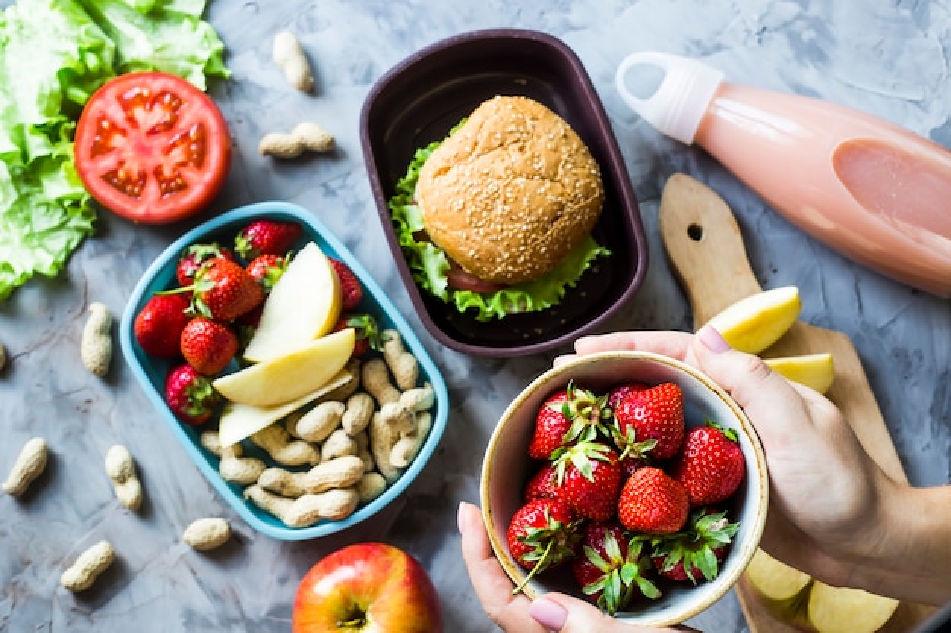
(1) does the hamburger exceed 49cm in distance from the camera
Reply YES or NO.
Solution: YES
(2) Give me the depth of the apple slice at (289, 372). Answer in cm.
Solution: 77.3cm
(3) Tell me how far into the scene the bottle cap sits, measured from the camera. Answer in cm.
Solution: 79.6cm
